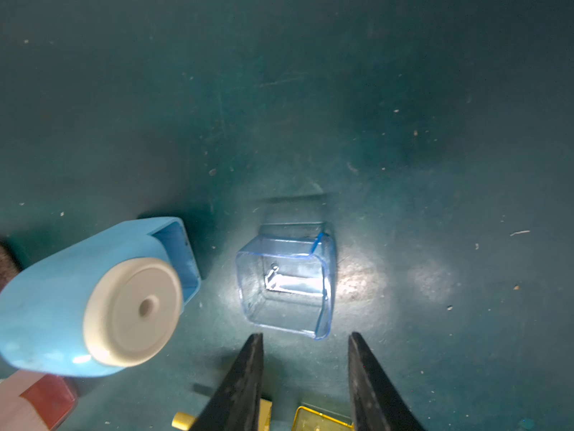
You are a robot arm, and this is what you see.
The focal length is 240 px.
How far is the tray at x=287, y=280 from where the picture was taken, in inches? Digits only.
6.9
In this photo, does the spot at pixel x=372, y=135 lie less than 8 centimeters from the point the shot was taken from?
No.
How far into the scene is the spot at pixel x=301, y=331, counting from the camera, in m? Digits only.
0.183
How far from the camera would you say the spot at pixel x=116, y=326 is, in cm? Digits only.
11.5
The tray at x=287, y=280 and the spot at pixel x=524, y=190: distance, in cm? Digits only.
14.7
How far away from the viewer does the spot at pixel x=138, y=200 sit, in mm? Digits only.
187
